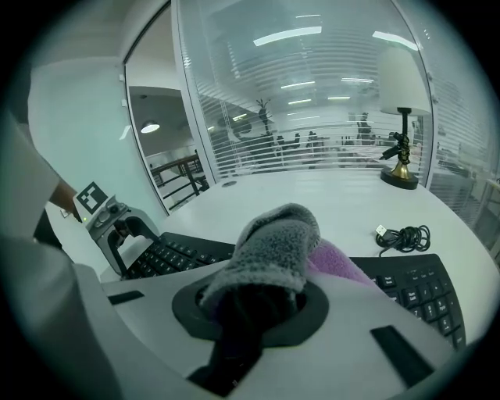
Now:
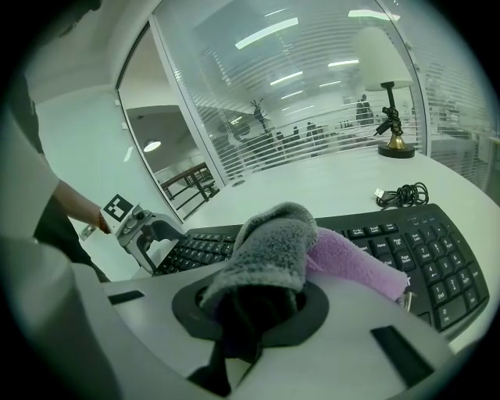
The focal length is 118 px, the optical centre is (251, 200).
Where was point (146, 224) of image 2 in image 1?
[120, 219]
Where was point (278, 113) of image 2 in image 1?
[283, 117]
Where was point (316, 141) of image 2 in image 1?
[315, 153]
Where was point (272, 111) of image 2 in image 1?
[277, 113]
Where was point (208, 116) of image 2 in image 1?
[209, 107]
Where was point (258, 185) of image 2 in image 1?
[249, 190]
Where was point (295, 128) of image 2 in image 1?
[297, 136]
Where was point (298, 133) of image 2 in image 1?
[299, 142]
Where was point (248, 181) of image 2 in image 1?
[239, 183]
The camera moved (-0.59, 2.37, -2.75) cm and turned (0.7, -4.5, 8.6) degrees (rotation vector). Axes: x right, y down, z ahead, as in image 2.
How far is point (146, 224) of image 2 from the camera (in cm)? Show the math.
Match in image 1: (120, 219)
Lens distortion: too large to triangulate
Estimated depth: about 21.8 cm
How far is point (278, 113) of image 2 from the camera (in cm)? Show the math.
Match in image 1: (283, 117)
Lens distortion: too large to triangulate
Estimated depth: about 42.1 cm
